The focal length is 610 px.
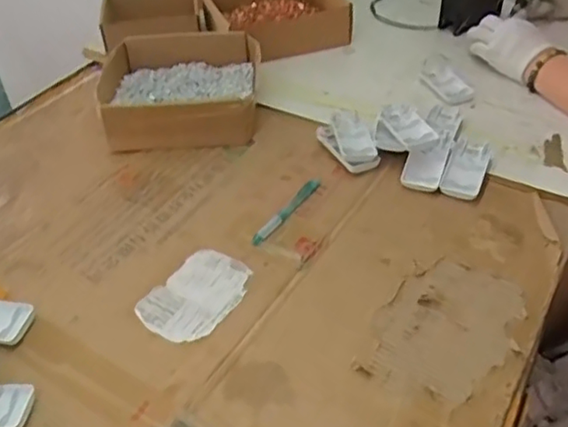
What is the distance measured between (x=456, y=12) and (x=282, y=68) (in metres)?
0.300

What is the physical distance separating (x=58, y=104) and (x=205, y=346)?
51.6cm

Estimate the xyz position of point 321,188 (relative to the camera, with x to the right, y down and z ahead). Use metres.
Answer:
(0.045, -0.029, 0.720)

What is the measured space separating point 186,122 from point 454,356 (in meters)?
0.420

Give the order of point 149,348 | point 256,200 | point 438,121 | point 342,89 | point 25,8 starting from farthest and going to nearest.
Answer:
point 25,8, point 342,89, point 438,121, point 256,200, point 149,348

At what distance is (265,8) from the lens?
98.5 cm

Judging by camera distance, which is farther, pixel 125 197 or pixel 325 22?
pixel 325 22

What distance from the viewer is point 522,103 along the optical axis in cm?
82.7

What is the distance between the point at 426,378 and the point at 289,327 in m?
0.131

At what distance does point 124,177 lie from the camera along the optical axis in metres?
0.758

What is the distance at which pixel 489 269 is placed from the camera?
2.056 ft

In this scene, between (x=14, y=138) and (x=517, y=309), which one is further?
(x=14, y=138)

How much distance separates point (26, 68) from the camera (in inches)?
55.14

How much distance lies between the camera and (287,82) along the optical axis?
0.872 meters

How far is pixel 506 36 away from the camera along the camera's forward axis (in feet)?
2.783

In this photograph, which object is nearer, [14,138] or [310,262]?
[310,262]

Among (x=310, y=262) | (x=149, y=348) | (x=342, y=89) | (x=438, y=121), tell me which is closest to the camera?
(x=149, y=348)

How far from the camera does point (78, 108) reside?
891mm

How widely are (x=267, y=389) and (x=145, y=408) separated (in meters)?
0.104

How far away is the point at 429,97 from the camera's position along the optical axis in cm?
85.1

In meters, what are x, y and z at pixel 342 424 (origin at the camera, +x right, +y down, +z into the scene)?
(0.048, 0.174, 0.502)

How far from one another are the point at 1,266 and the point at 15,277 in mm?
25

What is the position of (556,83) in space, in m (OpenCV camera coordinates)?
(0.358, -0.170, 0.798)
